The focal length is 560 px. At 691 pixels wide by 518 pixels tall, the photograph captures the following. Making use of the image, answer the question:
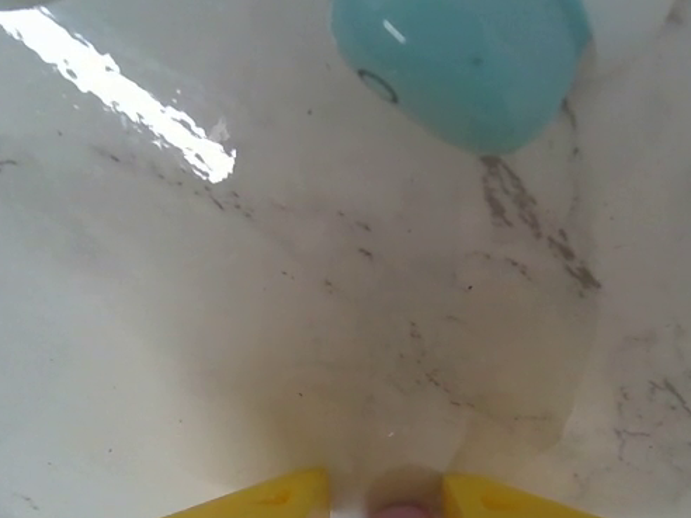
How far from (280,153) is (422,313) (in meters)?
0.03

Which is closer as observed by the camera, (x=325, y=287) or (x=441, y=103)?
(x=441, y=103)

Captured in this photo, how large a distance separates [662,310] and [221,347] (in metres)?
0.06

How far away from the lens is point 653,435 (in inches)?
3.06

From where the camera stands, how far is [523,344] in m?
0.07

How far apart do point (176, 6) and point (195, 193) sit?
0.77 inches

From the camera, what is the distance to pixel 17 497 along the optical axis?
100 mm

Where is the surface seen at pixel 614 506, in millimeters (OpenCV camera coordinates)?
(45, 41, 87)

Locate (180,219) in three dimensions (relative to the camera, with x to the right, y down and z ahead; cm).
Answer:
(-1.9, -0.5, 6.7)

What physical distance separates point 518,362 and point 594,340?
0.01 metres

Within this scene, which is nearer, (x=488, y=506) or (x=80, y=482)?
(x=488, y=506)

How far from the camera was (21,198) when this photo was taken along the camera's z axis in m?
0.07

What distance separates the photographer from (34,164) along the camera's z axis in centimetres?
6.6

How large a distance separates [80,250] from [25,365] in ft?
0.08

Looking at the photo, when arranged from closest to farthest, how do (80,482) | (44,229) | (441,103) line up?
(441,103), (44,229), (80,482)

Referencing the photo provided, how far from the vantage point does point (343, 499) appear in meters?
0.09

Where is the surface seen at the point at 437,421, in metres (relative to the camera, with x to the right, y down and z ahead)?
(0.014, 0.024, 0.080)

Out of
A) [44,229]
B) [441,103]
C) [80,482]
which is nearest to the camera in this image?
[441,103]

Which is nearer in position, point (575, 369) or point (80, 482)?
point (575, 369)

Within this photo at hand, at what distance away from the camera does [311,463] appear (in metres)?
0.09

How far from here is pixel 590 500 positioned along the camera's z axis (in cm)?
8.6

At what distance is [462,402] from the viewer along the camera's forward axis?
0.256ft

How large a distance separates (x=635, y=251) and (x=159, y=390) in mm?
68
